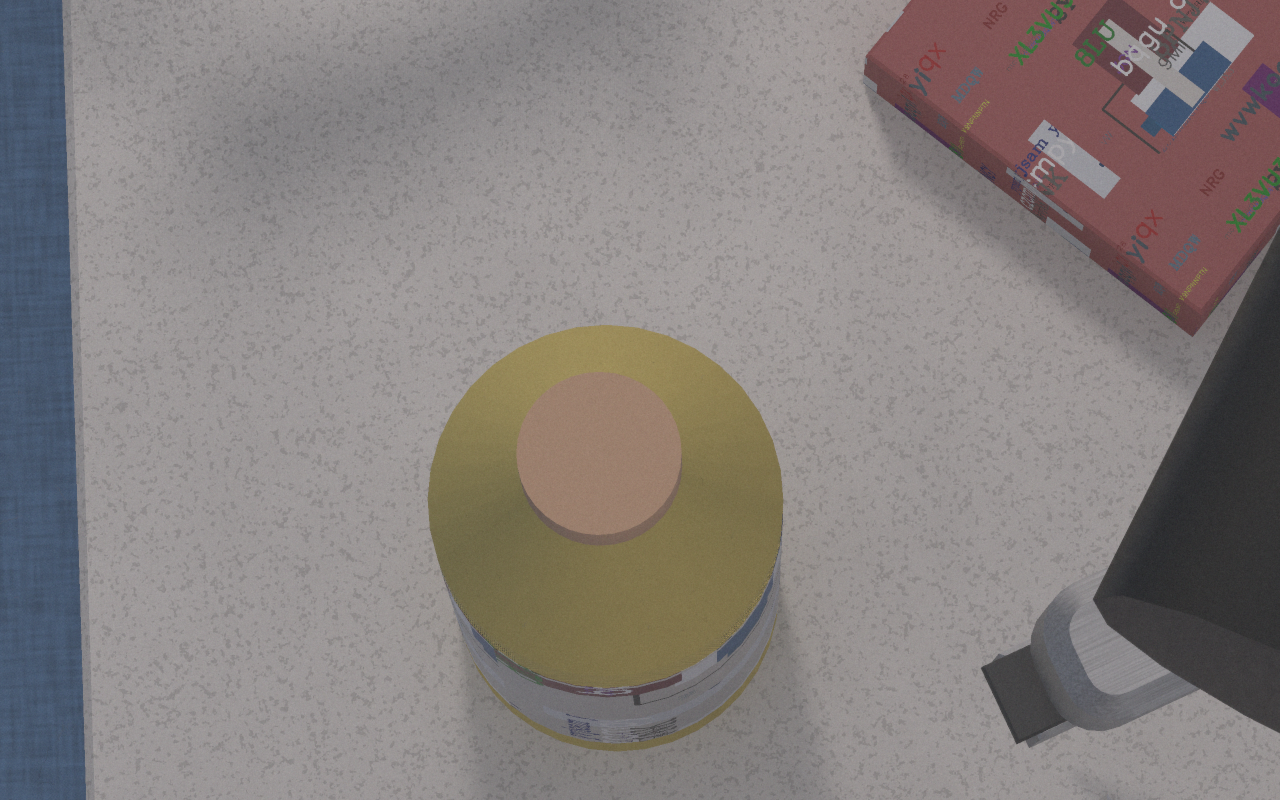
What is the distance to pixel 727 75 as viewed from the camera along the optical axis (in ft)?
4.217

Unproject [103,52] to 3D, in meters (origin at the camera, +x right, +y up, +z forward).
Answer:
(-0.115, 0.074, 1.288)

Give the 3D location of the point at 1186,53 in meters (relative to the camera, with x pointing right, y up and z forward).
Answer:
(0.114, 0.072, 1.258)

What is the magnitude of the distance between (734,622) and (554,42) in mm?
189

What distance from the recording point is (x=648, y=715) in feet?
3.956

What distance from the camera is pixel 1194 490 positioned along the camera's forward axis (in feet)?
2.840

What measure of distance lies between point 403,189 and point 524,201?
0.026 meters

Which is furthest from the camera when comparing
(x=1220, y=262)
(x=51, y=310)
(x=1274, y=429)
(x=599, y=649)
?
(x=51, y=310)

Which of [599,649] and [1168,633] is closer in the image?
[1168,633]

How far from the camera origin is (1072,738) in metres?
1.260

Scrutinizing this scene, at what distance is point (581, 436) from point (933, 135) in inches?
8.27

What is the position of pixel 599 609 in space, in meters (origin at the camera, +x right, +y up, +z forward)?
(-0.008, -0.039, 1.124)

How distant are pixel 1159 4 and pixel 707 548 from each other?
19.9 cm

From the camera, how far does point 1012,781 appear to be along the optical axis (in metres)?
1.258

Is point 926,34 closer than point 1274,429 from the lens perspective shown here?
No

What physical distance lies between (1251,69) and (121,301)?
0.243m

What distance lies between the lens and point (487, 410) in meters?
1.137

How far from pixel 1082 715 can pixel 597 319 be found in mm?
271

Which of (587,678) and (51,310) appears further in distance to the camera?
(51,310)

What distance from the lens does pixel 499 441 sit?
44.31 inches

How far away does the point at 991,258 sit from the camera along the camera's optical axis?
127.8cm

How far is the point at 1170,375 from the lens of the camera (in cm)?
127.3

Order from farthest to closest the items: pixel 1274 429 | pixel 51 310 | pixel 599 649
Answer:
1. pixel 51 310
2. pixel 599 649
3. pixel 1274 429
